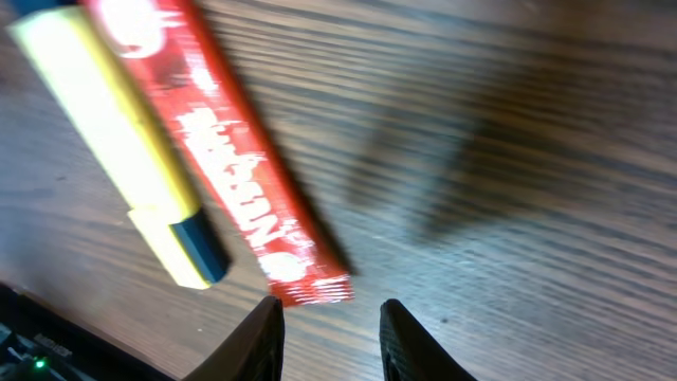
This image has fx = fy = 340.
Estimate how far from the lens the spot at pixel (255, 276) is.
15.1 centimetres
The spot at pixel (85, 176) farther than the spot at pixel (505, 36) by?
9.8 centimetres
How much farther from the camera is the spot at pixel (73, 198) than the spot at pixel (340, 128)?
9.0 centimetres
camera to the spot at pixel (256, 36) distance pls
8.6 centimetres
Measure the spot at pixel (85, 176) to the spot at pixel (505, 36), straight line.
18.3 centimetres
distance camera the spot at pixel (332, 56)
8.1 centimetres
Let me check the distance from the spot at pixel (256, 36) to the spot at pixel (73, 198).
16.0 centimetres
